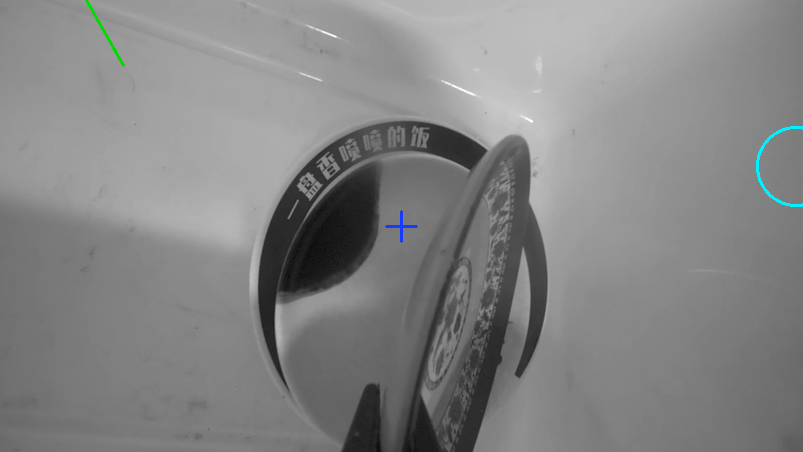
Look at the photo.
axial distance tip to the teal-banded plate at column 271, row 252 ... 72 millimetres
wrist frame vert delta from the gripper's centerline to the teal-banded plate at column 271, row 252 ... 9 millimetres up
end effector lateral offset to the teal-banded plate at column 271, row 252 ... 60 millimetres left
